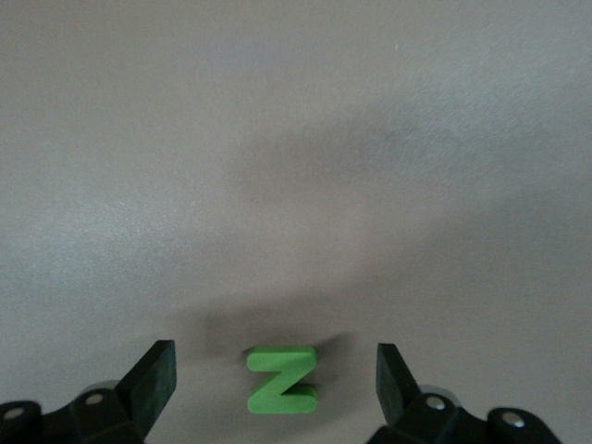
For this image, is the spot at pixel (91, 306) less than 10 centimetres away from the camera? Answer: no
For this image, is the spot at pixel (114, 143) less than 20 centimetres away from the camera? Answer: yes
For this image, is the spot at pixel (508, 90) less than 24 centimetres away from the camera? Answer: yes
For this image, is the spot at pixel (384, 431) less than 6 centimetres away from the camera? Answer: no
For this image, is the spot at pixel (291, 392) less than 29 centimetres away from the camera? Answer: yes
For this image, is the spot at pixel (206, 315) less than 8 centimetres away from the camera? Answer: no
